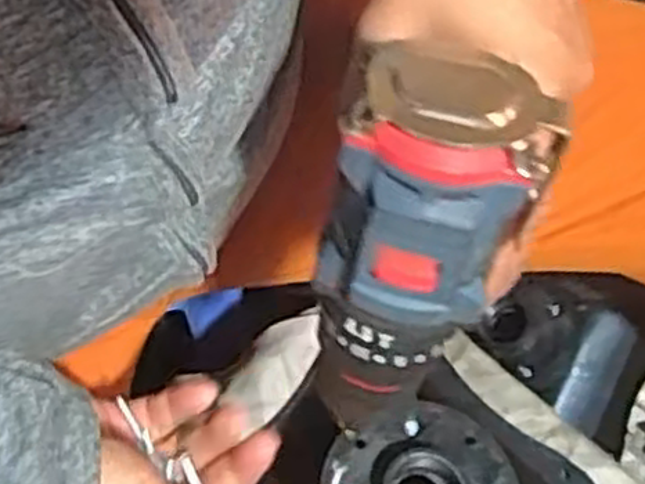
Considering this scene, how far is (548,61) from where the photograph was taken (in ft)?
1.022

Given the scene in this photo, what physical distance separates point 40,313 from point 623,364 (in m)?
0.533

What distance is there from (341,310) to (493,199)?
73mm

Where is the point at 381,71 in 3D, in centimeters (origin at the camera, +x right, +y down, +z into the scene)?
(1.7, -5.1, 28.0)

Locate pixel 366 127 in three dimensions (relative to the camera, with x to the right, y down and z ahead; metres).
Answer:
(0.012, -0.033, 0.272)

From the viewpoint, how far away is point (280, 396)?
0.561m

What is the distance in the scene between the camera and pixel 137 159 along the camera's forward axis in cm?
30.7

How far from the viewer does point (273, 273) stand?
1.775 feet

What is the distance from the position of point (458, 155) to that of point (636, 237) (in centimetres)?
27.9

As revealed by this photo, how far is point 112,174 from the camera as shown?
30.5 cm

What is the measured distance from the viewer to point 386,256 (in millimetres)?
294

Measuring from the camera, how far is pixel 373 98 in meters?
0.275

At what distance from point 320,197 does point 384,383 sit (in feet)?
0.681

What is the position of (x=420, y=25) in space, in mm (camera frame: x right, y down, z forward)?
(32, -71, 311)

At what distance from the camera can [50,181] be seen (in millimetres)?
297

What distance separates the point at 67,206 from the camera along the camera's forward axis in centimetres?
29.9
